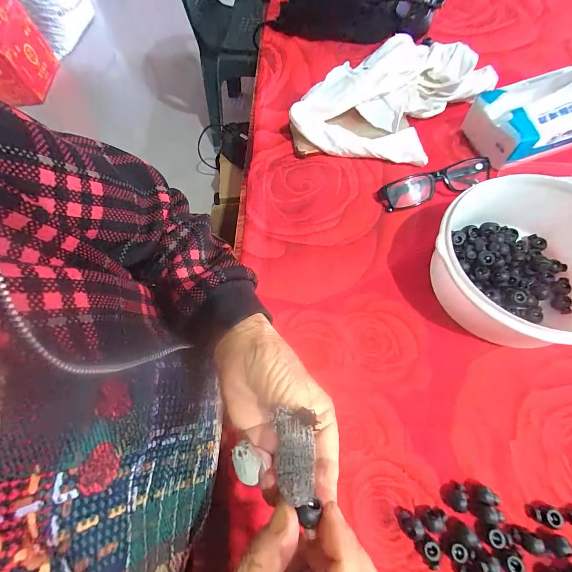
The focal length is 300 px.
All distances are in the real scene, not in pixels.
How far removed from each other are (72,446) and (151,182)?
0.203 m

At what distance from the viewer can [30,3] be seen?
128.7 cm

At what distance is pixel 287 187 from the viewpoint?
15.72 inches

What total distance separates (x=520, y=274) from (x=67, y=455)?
15.78 inches

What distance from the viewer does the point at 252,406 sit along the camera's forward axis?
0.737 ft

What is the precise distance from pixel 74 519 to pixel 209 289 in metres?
0.163

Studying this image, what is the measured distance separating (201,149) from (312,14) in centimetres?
62.5

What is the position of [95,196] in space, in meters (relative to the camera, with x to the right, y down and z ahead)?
(-0.129, -0.061, 0.206)

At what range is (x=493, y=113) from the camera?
1.227 feet

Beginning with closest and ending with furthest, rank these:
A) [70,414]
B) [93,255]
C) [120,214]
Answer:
[70,414]
[93,255]
[120,214]

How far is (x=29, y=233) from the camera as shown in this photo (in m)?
0.164

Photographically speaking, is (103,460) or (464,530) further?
(464,530)

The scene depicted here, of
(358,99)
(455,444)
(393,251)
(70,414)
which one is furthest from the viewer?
(358,99)

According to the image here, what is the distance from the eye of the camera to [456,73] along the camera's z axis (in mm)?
408

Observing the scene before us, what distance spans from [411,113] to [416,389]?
37.2cm

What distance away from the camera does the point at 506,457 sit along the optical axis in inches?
10.31

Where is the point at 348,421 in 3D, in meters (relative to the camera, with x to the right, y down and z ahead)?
(0.059, 0.128, 0.287)

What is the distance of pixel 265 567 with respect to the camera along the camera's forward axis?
14.7 cm

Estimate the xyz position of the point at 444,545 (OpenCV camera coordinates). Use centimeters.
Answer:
(12.3, 20.2, 23.5)

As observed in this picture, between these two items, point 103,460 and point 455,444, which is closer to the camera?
point 103,460

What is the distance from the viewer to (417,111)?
1.391ft

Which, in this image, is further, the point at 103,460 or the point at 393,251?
the point at 393,251

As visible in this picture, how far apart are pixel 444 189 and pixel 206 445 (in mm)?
393
